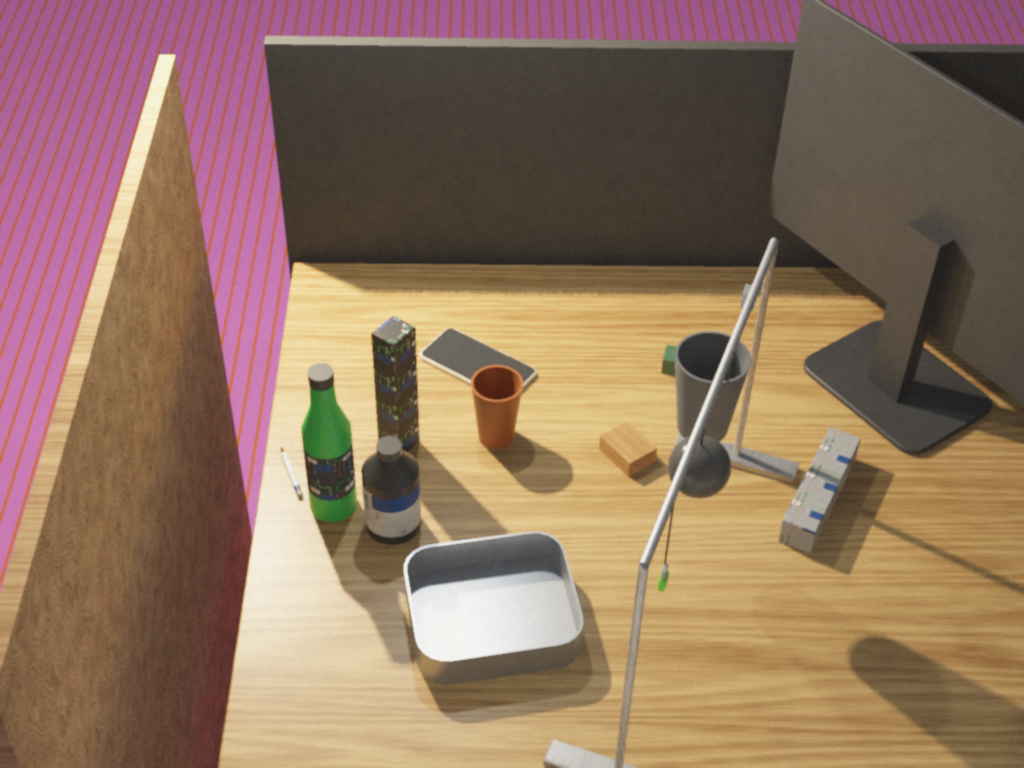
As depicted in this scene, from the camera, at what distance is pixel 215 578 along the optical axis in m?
2.315

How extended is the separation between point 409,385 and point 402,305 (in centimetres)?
30.7

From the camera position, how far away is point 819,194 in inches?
79.47

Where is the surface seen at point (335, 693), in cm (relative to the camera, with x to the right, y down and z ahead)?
(-19.9, 34.8, 168.6)

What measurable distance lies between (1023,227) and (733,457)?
45.9 centimetres

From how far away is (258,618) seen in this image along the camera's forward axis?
175.8 centimetres

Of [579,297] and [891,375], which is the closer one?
[891,375]

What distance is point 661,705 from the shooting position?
5.520 ft

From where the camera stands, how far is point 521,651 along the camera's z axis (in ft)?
5.503

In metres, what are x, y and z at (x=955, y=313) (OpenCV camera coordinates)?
(0.561, -0.089, 1.895)

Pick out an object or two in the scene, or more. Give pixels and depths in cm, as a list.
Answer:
- bottle [391, 493]: 177.5 cm
- ball [702, 468]: 153.0 cm

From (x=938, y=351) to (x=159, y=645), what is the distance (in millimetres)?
1135

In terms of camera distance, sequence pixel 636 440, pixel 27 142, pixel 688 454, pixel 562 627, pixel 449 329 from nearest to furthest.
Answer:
1. pixel 688 454
2. pixel 562 627
3. pixel 636 440
4. pixel 449 329
5. pixel 27 142

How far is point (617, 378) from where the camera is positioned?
6.755 feet

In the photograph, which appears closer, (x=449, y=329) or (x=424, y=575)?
(x=424, y=575)

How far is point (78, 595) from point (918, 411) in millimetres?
1112

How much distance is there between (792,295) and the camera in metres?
2.190

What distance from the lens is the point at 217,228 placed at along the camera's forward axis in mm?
3326
